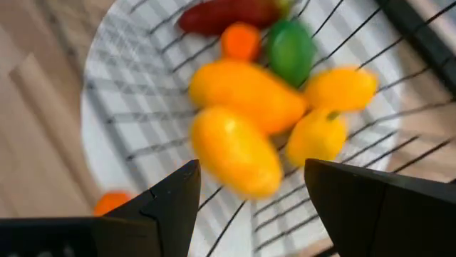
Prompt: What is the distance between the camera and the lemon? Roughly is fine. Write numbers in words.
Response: twenty centimetres

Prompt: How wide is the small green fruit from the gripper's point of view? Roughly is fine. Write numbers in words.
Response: five centimetres

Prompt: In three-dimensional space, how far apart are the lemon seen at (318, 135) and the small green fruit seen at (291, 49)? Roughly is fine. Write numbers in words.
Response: eight centimetres

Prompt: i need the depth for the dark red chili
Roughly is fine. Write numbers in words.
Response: twenty-four centimetres

